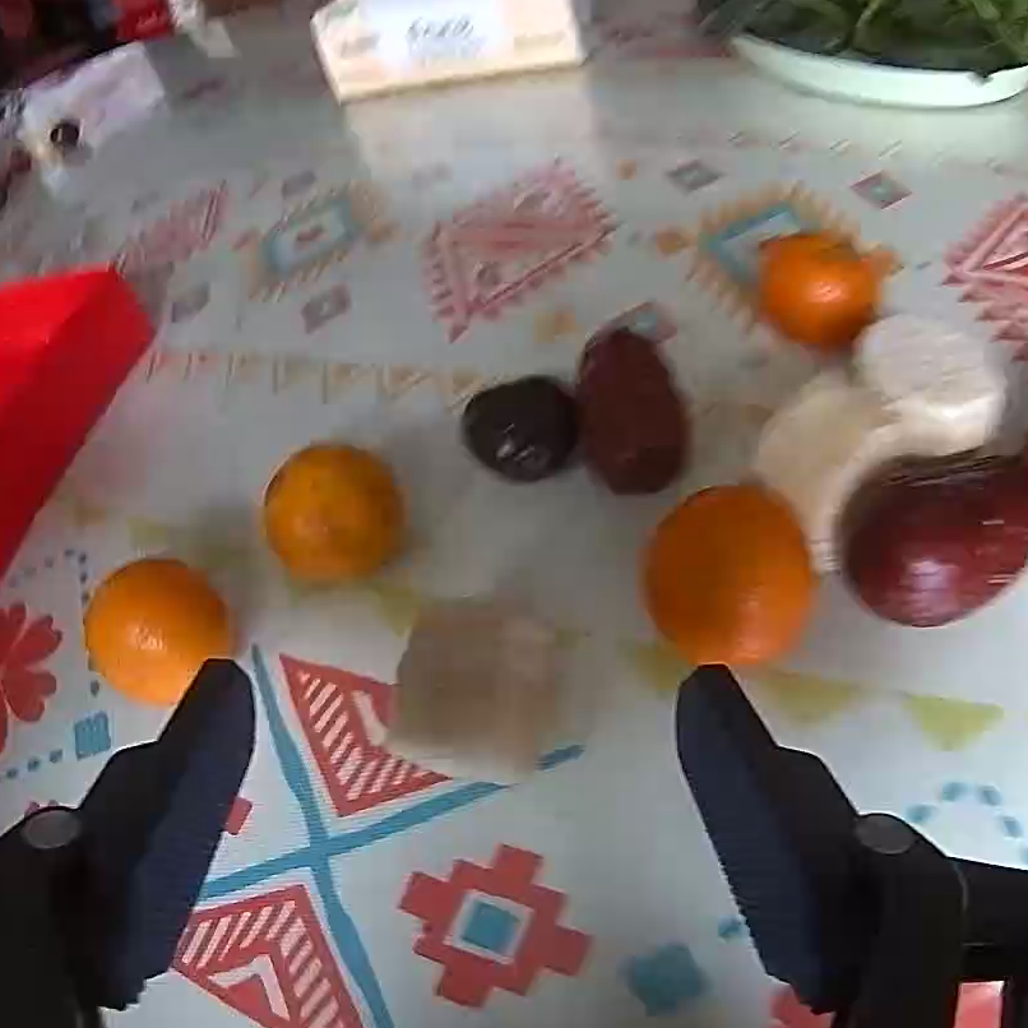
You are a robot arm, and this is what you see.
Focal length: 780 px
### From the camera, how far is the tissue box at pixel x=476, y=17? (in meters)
About 0.343 meters from the camera.

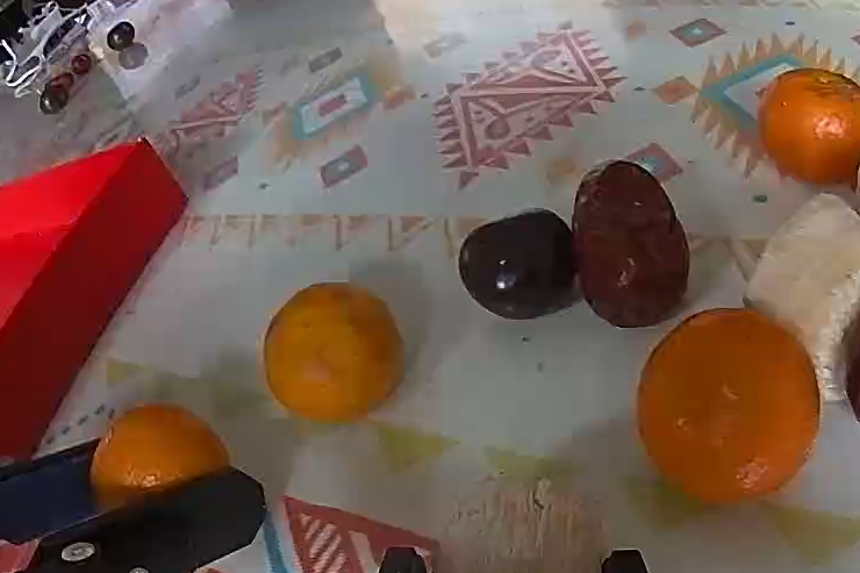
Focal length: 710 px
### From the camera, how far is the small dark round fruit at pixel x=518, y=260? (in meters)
About 0.158 meters from the camera.

